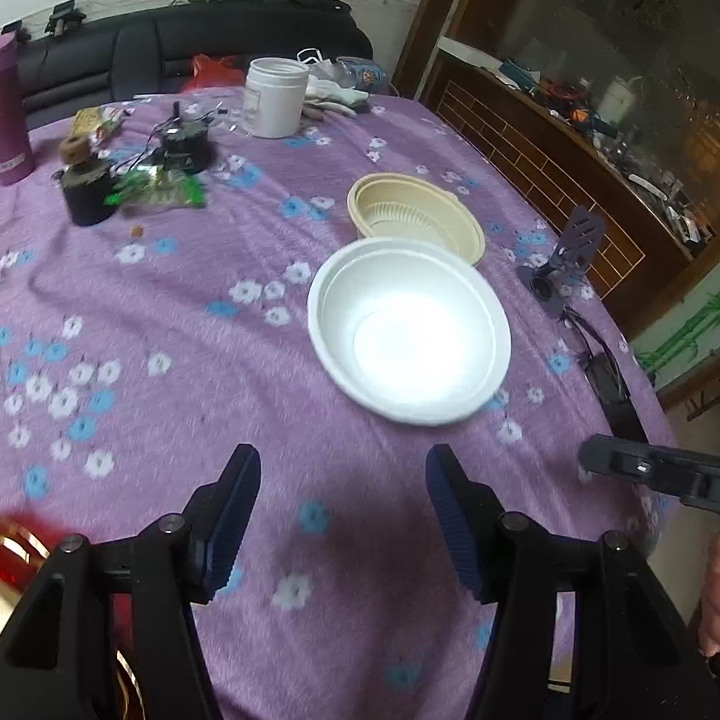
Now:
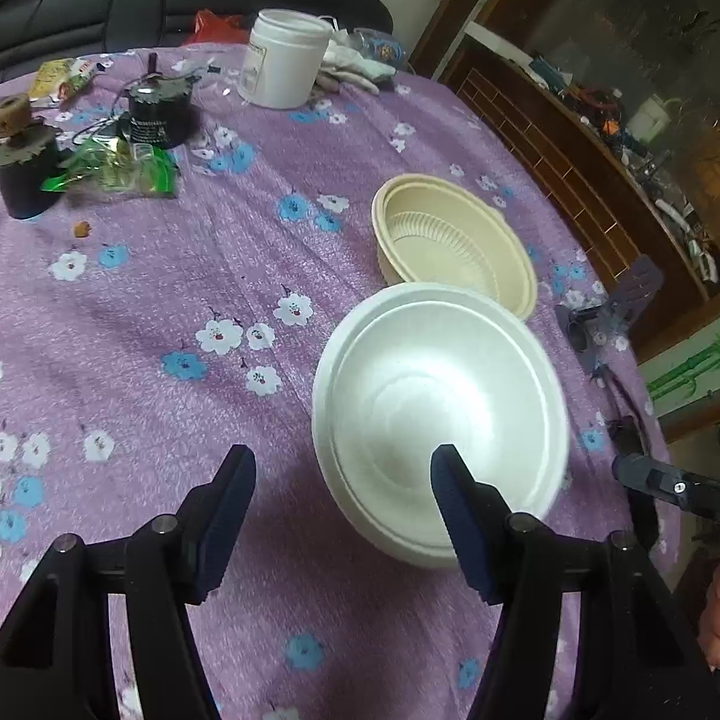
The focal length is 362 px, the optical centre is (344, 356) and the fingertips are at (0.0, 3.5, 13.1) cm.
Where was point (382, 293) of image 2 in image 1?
[349, 246]
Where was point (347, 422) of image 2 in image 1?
[337, 340]
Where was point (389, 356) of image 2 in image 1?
[363, 293]
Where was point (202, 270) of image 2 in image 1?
[230, 251]
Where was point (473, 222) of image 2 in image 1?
[433, 204]
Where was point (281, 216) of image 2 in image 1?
[284, 213]
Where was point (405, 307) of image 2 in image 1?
[369, 256]
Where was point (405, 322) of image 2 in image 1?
[371, 267]
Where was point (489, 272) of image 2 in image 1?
[449, 239]
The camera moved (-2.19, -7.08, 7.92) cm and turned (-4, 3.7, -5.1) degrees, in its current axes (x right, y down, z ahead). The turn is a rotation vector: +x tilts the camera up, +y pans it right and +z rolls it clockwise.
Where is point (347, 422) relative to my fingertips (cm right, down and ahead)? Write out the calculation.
Same point in image 1: (337, 340)
Lens distortion: small
Corrected for the turn = (337, 340) rotated by (4, -3.7, 5.1) degrees = (316, 313)
Parallax in y = 313 - 422 = -109 px
Pixels from centre = 313 - 356 = -43 px
Depth = (focal length * move down - pixels from centre * move ahead) / parallax = (362 * (-7.08) - (-43) * 7.92) / (-109) = (-2562.96 - (-340.56)) / (-109) = -2222.4 / (-109) = 20.4 cm
Right of the camera = (x - centre x) * depth / focal length = (347 - 344) * 20.4 / 362 = 0.2 cm
Down from the camera = (y - centre y) * depth / focal length = (422 - 356) * 20.4 / 362 = 3.7 cm
Offset = (right, down, depth) - fingertips = (0.2, 3.7, 20.4) - (0.0, 3.5, 13.1) = (0.2, 0.2, 7.3) cm
Between the fingers? no
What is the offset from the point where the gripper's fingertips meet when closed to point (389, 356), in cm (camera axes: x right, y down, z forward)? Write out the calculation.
Same point in image 1: (363, 293)
Lens distortion: small
Corrected for the turn = (363, 293) rotated by (4, -3.7, 5.1) degrees = (346, 268)
Parallax in y = 268 - 356 = -88 px
Pixels from centre = 268 - 356 = -88 px
Depth = (focal length * move down - pixels from centre * move ahead) / parallax = (362 * (-7.08) - (-88) * 7.92) / (-88) = (-2562.96 - (-696.96)) / (-88) = -1866 / (-88) = 21.2 cm
Right of the camera = (x - centre x) * depth / focal length = (389 - 344) * 21.2 / 362 = 2.6 cm
Down from the camera = (y - centre y) * depth / focal length = (356 - 356) * 21.2 / 362 = 0.0 cm
Offset = (right, down, depth) - fingertips = (2.6, 0.0, 21.2) - (0.0, 3.5, 13.1) = (2.6, -3.5, 8.1) cm
Between the fingers? no
